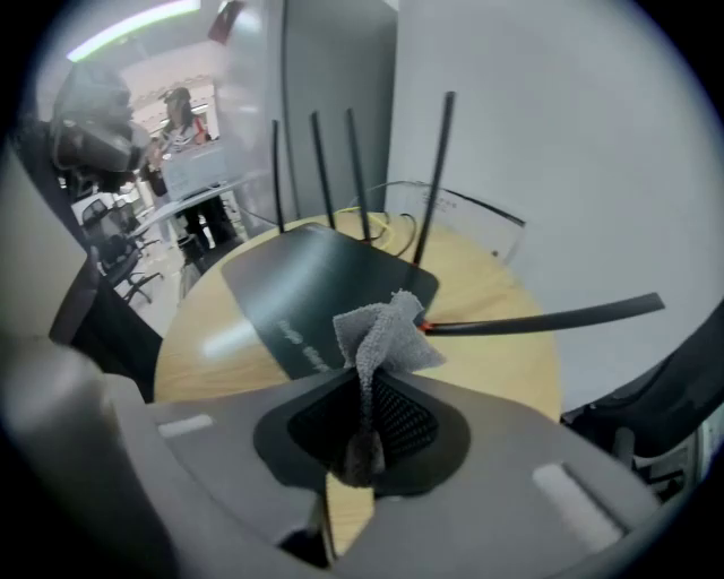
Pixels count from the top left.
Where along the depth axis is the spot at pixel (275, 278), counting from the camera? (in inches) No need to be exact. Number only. 7
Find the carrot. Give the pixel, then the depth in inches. carrot not found
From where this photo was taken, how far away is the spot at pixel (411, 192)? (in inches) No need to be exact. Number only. 18
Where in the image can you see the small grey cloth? (379, 338)
